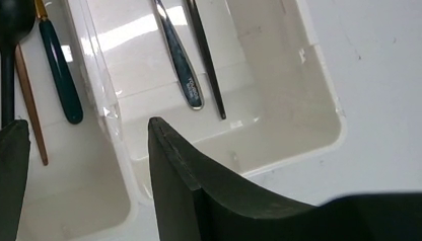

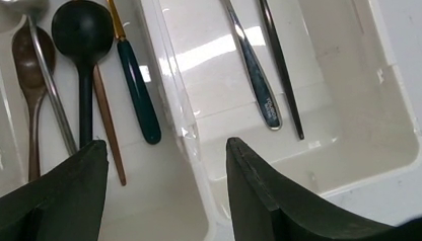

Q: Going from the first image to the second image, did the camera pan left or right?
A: Left.
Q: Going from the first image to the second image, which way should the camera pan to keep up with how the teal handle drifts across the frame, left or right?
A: Right.
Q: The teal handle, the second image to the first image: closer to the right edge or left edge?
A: Left edge.
